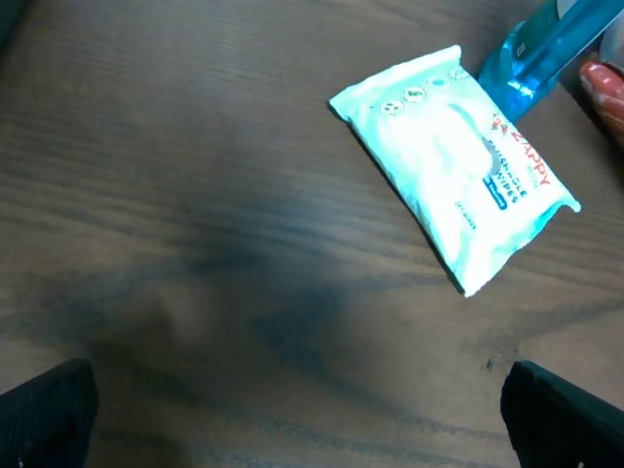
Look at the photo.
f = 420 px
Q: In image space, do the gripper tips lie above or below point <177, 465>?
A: above
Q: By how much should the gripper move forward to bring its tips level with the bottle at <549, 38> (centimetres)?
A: 17.8 centimetres
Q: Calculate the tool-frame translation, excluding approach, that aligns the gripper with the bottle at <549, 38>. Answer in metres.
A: right by 0.136 metres / up by 0.068 metres
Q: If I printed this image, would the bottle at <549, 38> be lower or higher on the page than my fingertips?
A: higher
